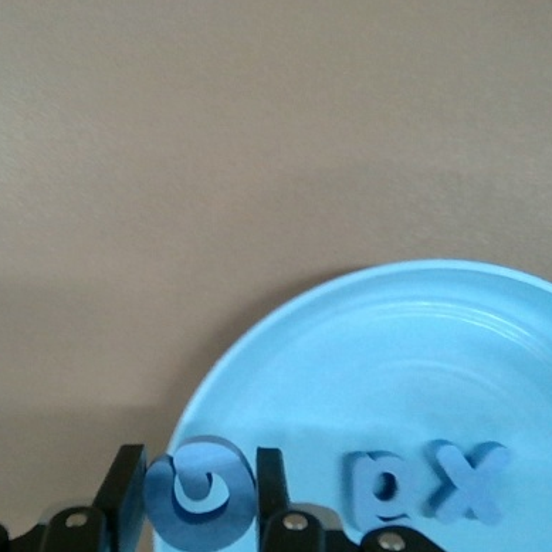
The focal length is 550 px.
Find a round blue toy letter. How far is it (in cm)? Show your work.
Pixel: (206, 530)
Edge pixels: (151, 521), (250, 471)
Apparent span = √((250 - 151)² + (521 - 471)²) = 111 px
Real span ≈ 3.1 cm
Distance = focal length · real span / apparent span = 550 · 3.1 / 111 = 15.4 cm
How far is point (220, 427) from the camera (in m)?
0.21
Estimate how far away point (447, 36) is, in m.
0.21
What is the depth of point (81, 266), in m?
0.21
